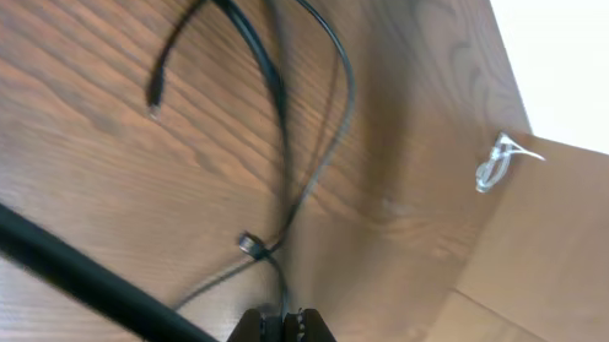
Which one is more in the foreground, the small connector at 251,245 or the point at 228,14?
The point at 228,14
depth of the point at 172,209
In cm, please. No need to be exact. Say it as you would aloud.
Thirty centimetres
